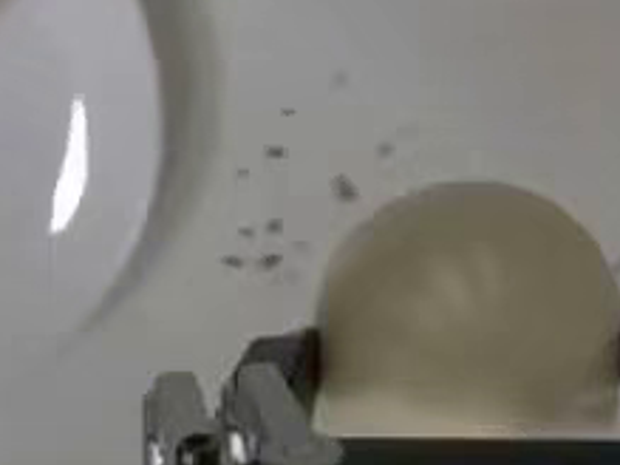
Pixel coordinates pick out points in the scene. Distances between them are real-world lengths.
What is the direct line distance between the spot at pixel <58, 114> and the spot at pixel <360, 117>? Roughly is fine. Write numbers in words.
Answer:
fifteen centimetres
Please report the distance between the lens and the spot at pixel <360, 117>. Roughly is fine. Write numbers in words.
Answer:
forty-nine centimetres
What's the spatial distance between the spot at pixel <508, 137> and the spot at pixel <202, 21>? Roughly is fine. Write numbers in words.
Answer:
eighteen centimetres
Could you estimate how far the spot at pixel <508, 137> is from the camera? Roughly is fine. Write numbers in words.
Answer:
fifty-one centimetres
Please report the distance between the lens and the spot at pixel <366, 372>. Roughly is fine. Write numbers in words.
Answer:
twenty-three centimetres
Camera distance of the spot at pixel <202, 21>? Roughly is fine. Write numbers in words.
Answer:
forty-seven centimetres
